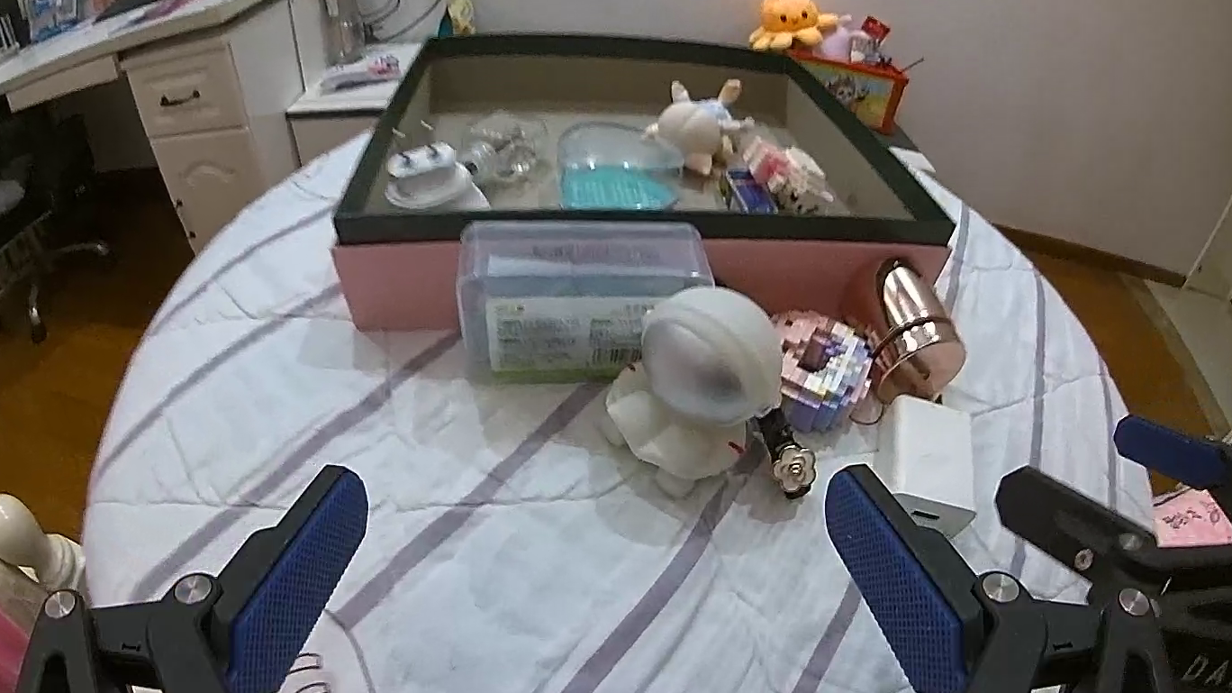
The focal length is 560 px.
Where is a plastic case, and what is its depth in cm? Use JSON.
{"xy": [557, 299], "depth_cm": 18.6}
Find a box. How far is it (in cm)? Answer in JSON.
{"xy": [396, 259], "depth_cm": 20.8}
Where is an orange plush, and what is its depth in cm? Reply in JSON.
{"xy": [792, 19], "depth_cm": 106.8}
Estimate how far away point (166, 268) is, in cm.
126.1
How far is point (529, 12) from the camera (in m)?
1.243
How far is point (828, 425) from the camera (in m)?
0.207
